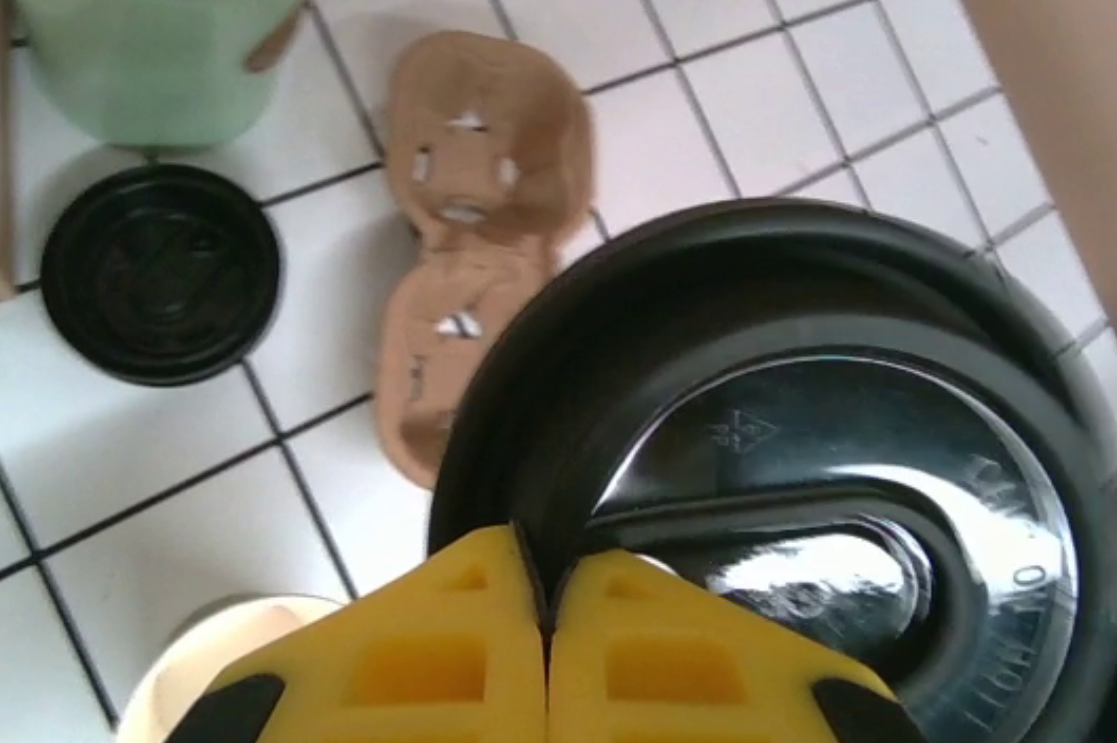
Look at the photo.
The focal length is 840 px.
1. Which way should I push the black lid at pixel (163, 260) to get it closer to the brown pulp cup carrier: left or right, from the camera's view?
Right
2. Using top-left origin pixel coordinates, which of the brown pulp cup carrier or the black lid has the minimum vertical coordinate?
The brown pulp cup carrier
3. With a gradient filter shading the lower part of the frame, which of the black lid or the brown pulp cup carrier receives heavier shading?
The black lid
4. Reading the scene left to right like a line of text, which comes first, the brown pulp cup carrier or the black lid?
The black lid
